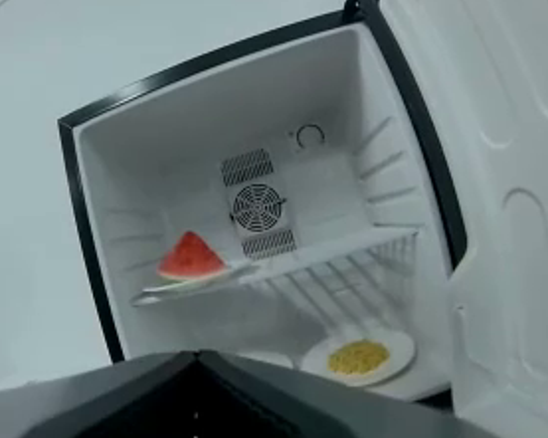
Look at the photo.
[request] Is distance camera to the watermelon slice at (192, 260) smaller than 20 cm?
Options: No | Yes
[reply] No
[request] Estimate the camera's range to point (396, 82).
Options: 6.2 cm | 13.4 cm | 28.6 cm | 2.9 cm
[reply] 28.6 cm
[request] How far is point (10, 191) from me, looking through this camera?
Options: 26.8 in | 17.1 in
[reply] 26.8 in
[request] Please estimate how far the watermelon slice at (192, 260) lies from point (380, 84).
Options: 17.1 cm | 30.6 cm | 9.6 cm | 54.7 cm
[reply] 30.6 cm
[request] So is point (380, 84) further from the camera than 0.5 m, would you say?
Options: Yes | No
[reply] No
